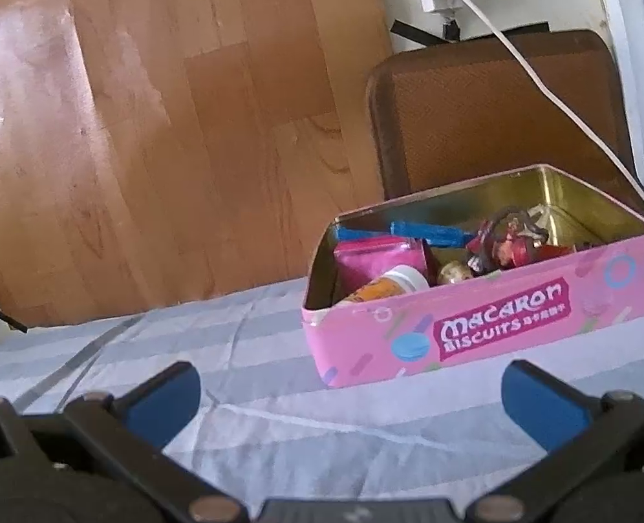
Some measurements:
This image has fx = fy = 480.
Input: What's the distance from my viewpoint to the spot at (146, 128)?
Output: 60.2 centimeters
Input: Please verify whether the lens is less than 30 centimeters from the spot at (150, 161). Answer yes or no.
Output: no
Input: Say the depth of the spot at (32, 189).
Output: 64.1 centimeters
Input: What depth would a depth sensor at the camera report for the spot at (544, 367)?
Output: 32.0 centimeters
